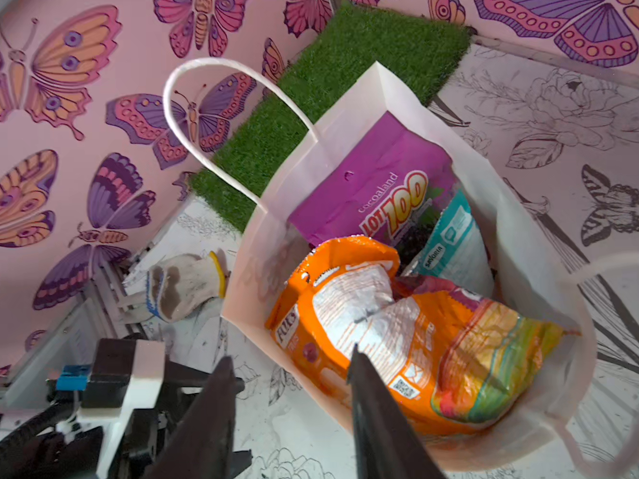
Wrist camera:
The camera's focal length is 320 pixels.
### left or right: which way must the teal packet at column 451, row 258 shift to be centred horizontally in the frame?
Left.

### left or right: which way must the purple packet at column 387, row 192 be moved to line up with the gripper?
Left.

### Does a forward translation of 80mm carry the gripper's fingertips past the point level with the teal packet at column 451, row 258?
No.

